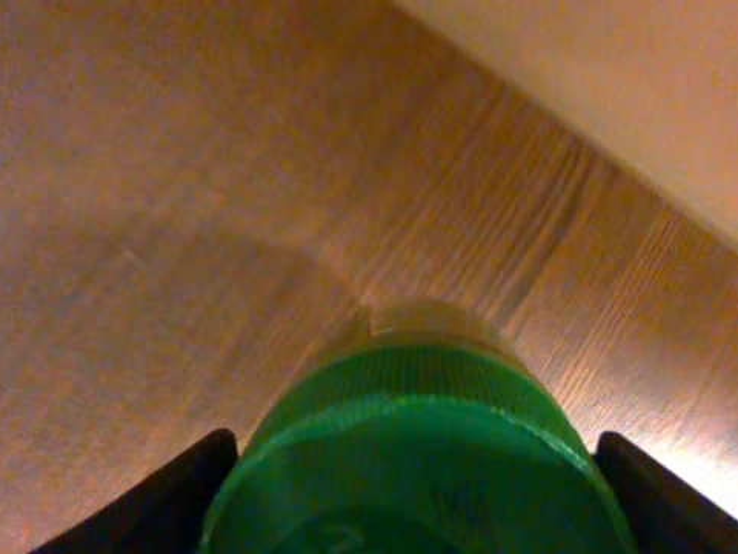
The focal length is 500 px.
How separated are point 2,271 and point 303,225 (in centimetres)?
11.4

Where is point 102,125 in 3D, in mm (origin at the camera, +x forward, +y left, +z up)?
(211, 107, 61)

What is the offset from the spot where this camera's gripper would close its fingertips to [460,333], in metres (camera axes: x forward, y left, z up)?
(0.108, -0.030, 0.012)

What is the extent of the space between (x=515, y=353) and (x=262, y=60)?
16.4 centimetres

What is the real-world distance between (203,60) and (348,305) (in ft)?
0.396

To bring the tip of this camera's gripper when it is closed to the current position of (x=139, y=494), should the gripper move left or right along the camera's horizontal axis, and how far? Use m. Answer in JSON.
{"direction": "left", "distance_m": 0.039}

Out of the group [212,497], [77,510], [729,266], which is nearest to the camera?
[212,497]

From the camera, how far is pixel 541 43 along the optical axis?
207 millimetres

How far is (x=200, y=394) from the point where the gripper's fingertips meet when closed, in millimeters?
125

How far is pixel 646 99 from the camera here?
200mm

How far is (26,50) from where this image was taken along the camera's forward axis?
0.214 metres

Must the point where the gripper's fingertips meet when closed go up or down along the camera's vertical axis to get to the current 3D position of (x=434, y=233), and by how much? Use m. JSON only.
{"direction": "up", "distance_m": 0.053}

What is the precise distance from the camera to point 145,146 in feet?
0.689

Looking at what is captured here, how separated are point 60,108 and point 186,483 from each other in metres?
0.193

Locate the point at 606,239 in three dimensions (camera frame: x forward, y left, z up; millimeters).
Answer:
(212, -105, 17)

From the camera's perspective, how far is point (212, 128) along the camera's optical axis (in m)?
0.212

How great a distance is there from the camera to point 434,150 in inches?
8.45

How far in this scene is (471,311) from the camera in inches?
8.06

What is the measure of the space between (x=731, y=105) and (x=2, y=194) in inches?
11.26

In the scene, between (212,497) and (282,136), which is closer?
(212,497)

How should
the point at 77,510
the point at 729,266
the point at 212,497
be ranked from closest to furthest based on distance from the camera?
the point at 212,497, the point at 77,510, the point at 729,266

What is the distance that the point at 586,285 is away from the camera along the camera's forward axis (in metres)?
0.208

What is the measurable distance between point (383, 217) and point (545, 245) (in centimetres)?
7.1

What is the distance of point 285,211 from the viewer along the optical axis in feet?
0.683

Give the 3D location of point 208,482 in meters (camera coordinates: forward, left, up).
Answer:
(0.082, 0.026, -0.033)

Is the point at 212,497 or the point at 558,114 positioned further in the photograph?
the point at 558,114
